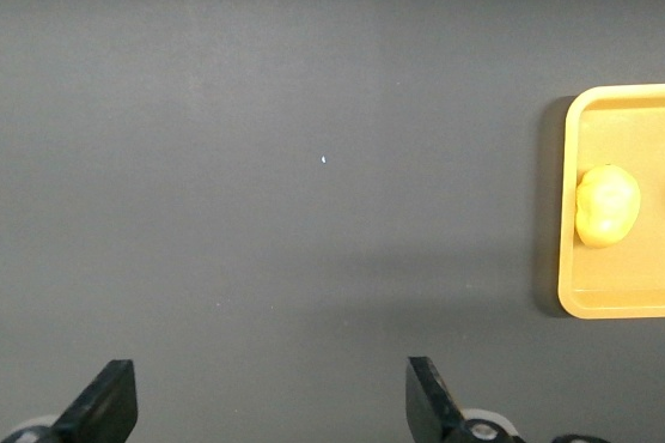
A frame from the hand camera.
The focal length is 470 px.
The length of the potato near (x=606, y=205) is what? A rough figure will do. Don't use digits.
nine centimetres

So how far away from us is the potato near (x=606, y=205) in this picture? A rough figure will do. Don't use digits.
forty-nine centimetres

